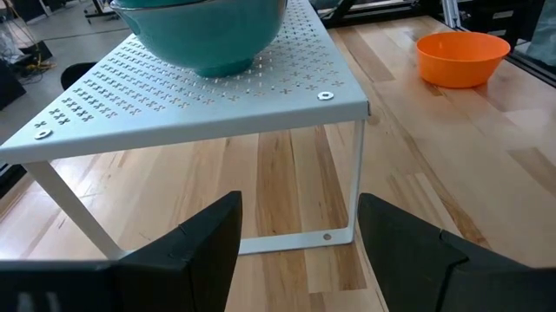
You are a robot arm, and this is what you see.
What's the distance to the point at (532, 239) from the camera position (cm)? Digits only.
22.2
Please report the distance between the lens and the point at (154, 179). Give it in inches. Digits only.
13.2
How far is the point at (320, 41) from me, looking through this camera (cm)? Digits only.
22.9
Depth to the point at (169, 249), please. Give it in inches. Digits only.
2.4
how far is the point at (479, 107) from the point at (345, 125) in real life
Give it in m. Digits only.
0.177
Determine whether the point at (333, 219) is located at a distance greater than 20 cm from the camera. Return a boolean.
True
